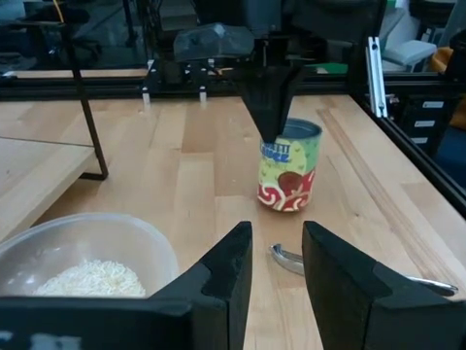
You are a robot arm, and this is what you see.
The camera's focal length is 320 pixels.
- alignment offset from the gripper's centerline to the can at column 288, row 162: Right 3 centimetres and down 4 centimetres.
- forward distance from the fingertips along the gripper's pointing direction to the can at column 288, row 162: 20 centimetres.
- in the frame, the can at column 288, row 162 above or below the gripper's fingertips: Above.
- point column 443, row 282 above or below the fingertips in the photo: Below.
